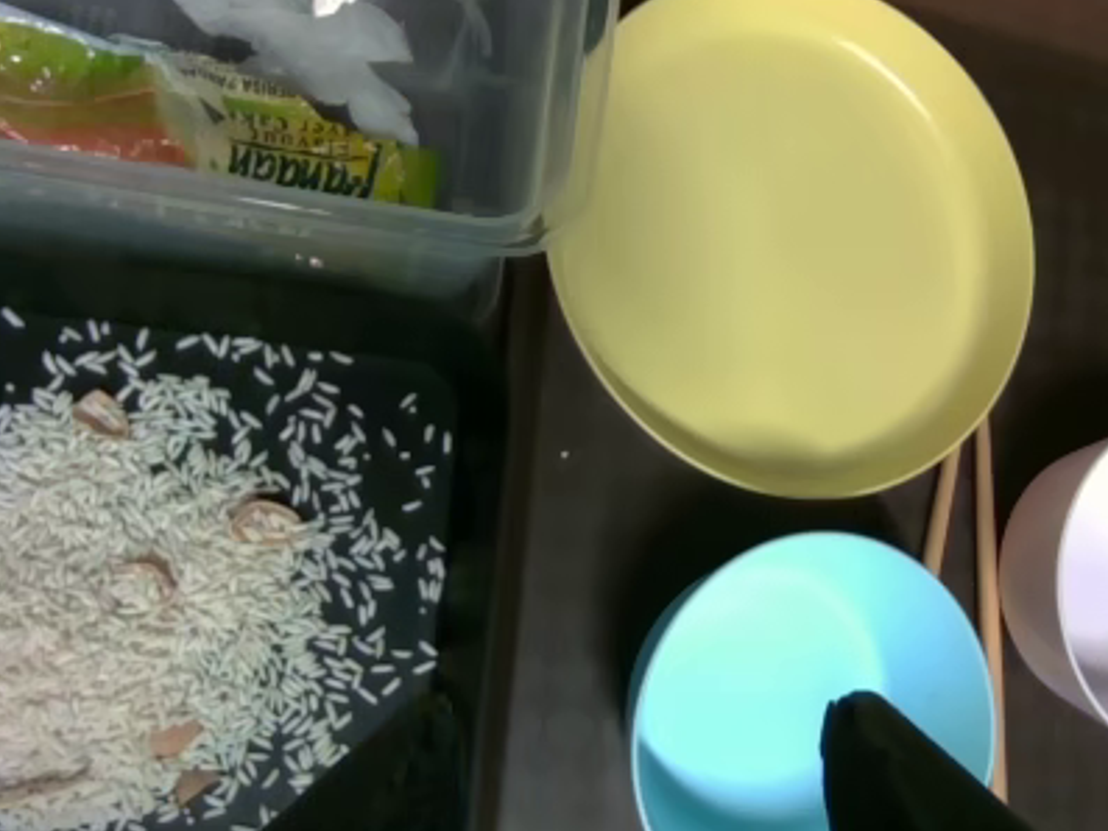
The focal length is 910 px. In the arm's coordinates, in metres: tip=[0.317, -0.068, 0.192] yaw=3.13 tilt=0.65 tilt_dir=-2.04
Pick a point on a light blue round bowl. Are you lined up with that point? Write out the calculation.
Light blue round bowl: pixel (819, 623)
Where the gripper would land if lowered straight down: (432, 598)
Offset right in the picture ≈ 0.132 m
Offset up in the picture ≈ -0.010 m
Picture right, in the arm's axes = (cos(yaw), sin(yaw)) = (cos(3.13), sin(3.13)) = (-1.000, 0.012)
Picture up, in the arm's axes = (-sin(yaw), cos(yaw)) = (-0.012, -1.000)
Move = offset right · picture right + offset up · picture up = 0.132 · (-1.000, 0.012) + (-0.010) · (-0.012, -1.000) = (-0.132, 0.012) m
Goal = tip + move = (0.317, -0.068) + (-0.132, 0.012) = (0.185, -0.056) m
Distance to move = √((-0.132)² + 0.012²) = 0.133 m
Lined up (within 0.02 m)? 0.133 ≥ 0.02, so no
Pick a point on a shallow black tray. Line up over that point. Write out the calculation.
Shallow black tray: pixel (640, 525)
Where the gripper would land if lowered straight down: (432, 598)
Offset right in the picture ≈ 0.067 m
Offset up in the picture ≈ 0.024 m
Picture right, in the arm's axes = (cos(yaw), sin(yaw)) = (cos(3.13), sin(3.13)) = (-1.000, 0.012)
Picture up, in the arm's axes = (-sin(yaw), cos(yaw)) = (-0.012, -1.000)
Move = offset right · picture right + offset up · picture up = 0.067 · (-1.000, 0.012) + 0.024 · (-0.012, -1.000) = (-0.067, -0.023) m
Goal = tip + move = (0.317, -0.068) + (-0.067, -0.023) = (0.250, -0.091) m
Distance to move = √((-0.067)² + (-0.023)²) = 0.071 m
Lined up already (within 0.02 m)? 0.071 ≥ 0.02, so no
